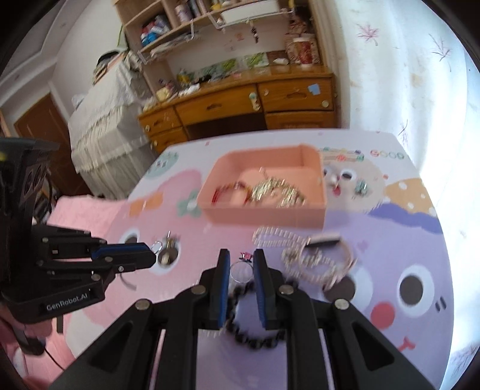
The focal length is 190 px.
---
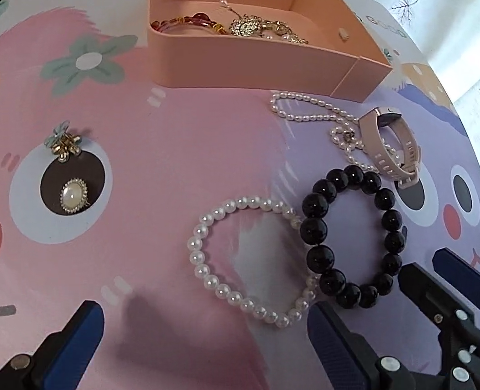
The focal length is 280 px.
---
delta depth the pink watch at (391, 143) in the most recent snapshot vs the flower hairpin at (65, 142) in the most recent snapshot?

The extra depth of the pink watch at (391, 143) in the most recent snapshot over the flower hairpin at (65, 142) in the most recent snapshot is 7.4 cm.

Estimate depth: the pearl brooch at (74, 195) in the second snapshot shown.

Along the camera's viewing axis, the pearl brooch at (74, 195) in the second snapshot shown is 13.6 cm out.

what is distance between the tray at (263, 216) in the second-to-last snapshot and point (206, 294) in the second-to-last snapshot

The vector from the tray at (263, 216) in the second-to-last snapshot to point (206, 294) in the second-to-last snapshot has a length of 16.3 cm.

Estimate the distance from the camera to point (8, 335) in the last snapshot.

The distance from the camera to point (8, 335) in the last snapshot comes out to 9.9 cm.

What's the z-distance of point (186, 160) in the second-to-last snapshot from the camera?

From the lens, point (186, 160) in the second-to-last snapshot is about 44.7 cm away.

